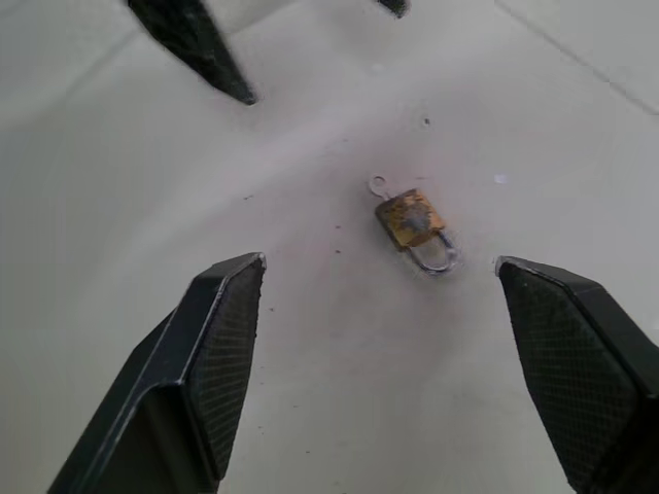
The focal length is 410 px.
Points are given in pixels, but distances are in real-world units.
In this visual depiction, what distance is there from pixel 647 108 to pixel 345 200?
18.4cm

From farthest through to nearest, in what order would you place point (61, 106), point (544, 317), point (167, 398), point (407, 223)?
point (61, 106)
point (407, 223)
point (544, 317)
point (167, 398)

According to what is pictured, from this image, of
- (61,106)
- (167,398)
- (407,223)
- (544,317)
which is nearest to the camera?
(167,398)

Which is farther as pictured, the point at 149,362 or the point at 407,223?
the point at 407,223

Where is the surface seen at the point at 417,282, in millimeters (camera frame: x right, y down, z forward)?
(40, 15, 174)

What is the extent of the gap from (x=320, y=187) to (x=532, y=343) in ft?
0.439

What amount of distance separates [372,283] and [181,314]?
116 mm

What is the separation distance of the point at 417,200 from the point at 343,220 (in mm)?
35

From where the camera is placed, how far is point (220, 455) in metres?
0.067

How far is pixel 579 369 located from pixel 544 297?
0.016 meters

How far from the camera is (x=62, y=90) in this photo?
9.30 inches

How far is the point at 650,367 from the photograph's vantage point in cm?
5.8

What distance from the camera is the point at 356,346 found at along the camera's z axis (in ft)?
0.488

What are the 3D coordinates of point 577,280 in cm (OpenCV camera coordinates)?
(4.8, 0.6, 7.7)

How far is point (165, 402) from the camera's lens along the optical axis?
5.7cm

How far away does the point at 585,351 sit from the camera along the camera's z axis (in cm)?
6.5

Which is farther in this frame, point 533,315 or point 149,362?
point 533,315

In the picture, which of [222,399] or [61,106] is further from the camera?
[61,106]

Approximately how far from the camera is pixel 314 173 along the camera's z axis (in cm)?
20.3

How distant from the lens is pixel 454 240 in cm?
18.5

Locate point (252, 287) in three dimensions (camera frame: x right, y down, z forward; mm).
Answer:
(-16, 9, 91)

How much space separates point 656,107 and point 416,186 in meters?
0.154

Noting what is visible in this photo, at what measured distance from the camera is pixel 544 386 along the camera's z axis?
7.8cm
